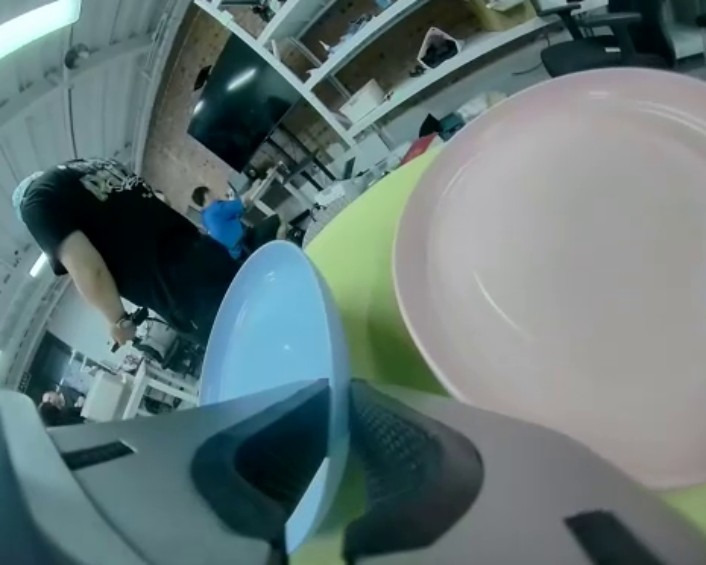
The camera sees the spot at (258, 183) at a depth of 2.04 meters.
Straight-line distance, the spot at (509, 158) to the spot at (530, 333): 0.13 meters.
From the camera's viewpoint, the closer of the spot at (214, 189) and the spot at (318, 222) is the spot at (318, 222).
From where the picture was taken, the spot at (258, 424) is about 0.07 meters away.
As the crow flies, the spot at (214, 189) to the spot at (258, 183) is 1.28 meters.
